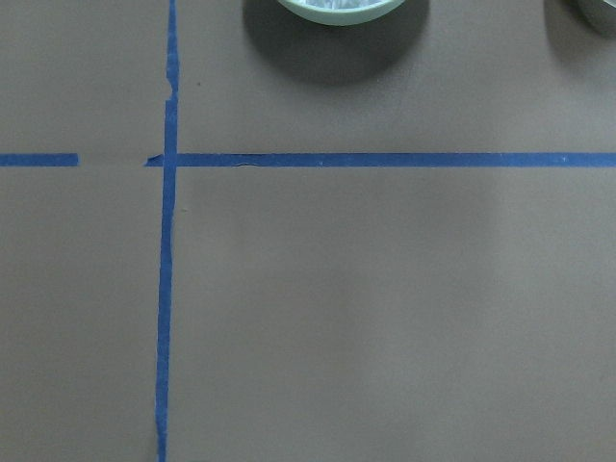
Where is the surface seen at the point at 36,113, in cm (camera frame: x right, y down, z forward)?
(-21.1, -9.0, 34.3)

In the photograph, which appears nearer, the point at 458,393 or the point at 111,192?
the point at 458,393

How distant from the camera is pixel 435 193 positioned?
318 mm

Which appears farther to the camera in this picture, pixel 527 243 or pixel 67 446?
pixel 67 446

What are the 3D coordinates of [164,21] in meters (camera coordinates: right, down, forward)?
(-0.110, -0.158, 0.337)

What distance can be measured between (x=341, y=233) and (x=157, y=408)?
0.615 ft

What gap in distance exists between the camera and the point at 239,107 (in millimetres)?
331

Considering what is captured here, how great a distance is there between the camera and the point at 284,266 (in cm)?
32.5

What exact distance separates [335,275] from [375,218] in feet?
0.17

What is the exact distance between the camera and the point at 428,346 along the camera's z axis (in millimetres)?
315

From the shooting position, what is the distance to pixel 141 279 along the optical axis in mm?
333

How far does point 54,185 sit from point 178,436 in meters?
0.21

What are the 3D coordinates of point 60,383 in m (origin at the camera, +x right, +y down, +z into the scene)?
(-0.188, 0.116, 0.335)

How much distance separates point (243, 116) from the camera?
33.0 cm

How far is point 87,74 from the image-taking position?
13.42 inches

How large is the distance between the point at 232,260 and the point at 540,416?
0.796ft

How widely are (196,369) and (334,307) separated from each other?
0.11m

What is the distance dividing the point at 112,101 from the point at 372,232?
8.66 inches

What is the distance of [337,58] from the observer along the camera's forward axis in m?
0.33

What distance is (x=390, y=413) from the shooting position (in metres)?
0.32

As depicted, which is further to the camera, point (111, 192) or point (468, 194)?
point (111, 192)
